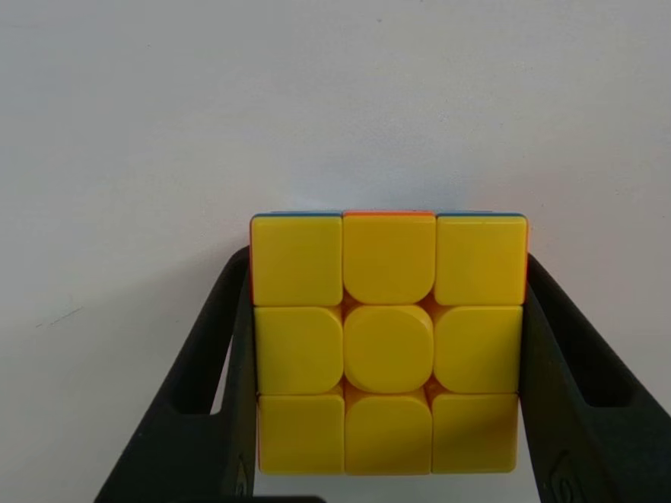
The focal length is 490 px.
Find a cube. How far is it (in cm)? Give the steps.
Pixel: (387, 342)
Endpoints: (344, 350), (434, 348)
Size in pixels = sqrt((434 - 344)^2 + (350 - 348)^2) = 90 px
Physical size ≈ 2.0 cm
Distance from the camera = focal length * physical size / size in pixels = 490 * 2.0 / 90 = 10.9 cm
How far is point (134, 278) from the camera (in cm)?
15.4
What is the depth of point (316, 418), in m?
0.114
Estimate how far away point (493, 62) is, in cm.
14.5
